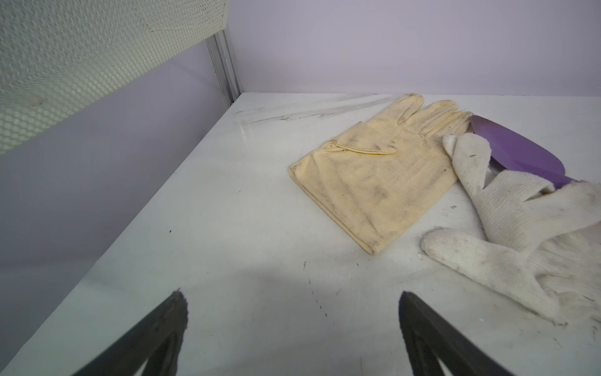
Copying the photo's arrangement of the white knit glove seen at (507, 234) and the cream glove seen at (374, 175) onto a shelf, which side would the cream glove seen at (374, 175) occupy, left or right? left
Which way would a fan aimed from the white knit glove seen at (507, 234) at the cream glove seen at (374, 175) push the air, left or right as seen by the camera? left
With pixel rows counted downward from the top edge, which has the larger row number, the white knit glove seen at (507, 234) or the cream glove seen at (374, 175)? the white knit glove
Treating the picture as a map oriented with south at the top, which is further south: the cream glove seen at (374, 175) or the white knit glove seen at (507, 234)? the cream glove
